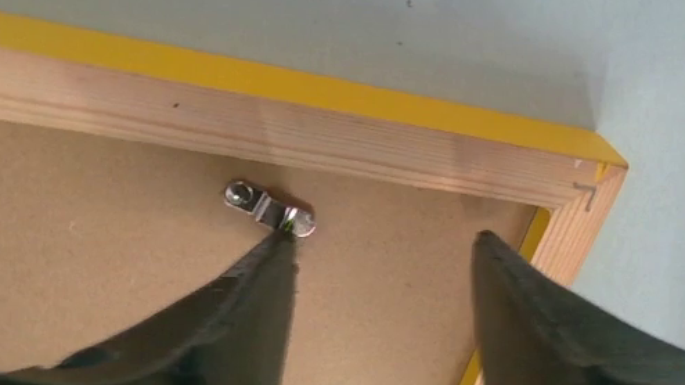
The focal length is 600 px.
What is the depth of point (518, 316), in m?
0.095
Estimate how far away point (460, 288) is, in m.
0.163
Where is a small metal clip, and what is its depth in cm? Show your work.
Pixel: (247, 195)
Opposite edges: (225, 188), (313, 230)
Span in pixels = sqrt((313 - 225)**2 + (230 - 188)**2) = 98 px
Actual span ~ 2.3 cm
Distance from the camera = focal length * actual span / span in pixels = 600 * 2.3 / 98 = 14.1 cm
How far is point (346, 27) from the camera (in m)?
0.137
